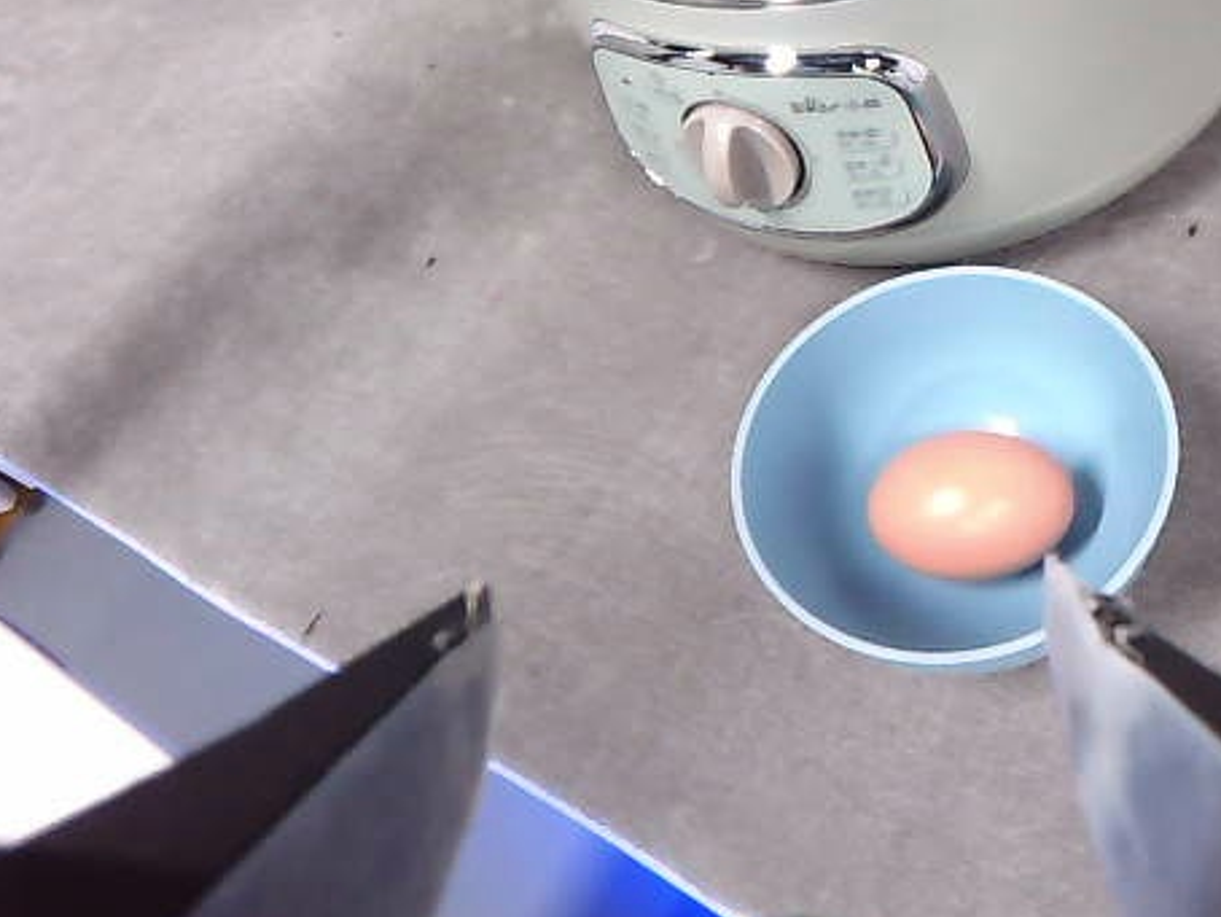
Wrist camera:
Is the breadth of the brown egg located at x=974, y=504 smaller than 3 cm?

No.

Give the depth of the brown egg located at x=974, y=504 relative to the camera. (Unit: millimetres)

334 mm.

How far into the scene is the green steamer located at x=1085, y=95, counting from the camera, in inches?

13.8 in.

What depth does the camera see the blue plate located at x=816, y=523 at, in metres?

0.359 m.

